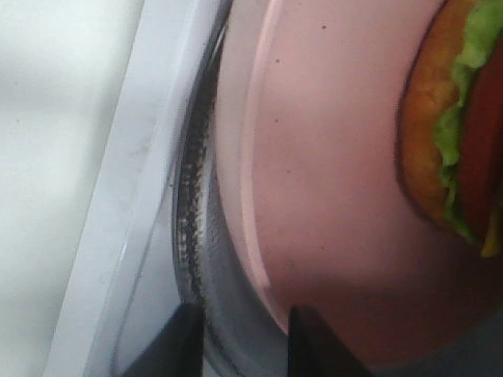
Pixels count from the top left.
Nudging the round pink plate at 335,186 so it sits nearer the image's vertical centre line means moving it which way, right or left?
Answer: left
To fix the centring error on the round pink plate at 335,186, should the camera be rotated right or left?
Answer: right
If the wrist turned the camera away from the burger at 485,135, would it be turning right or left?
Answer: left
